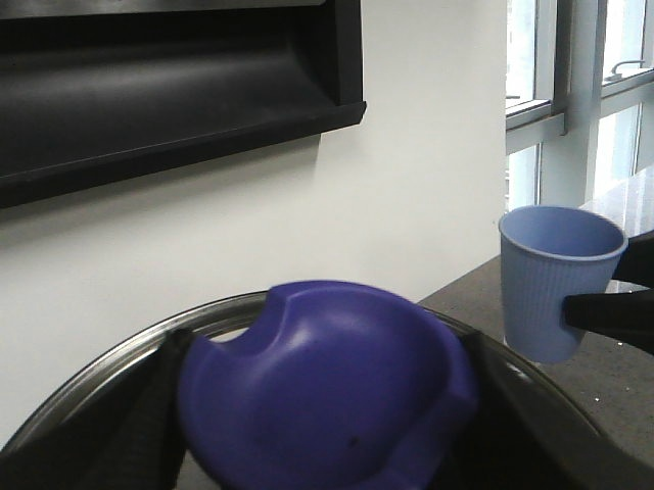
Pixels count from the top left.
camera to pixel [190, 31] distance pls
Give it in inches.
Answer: About 17.1 inches.
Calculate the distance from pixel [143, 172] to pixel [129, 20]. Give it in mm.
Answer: That's roughly 121 millimetres.
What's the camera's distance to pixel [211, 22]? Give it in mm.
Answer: About 446 millimetres from the camera.
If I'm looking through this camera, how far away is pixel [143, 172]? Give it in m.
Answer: 0.390 metres or so.
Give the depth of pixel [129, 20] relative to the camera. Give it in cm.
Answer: Close to 39.9 centimetres.
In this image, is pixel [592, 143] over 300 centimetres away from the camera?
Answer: no
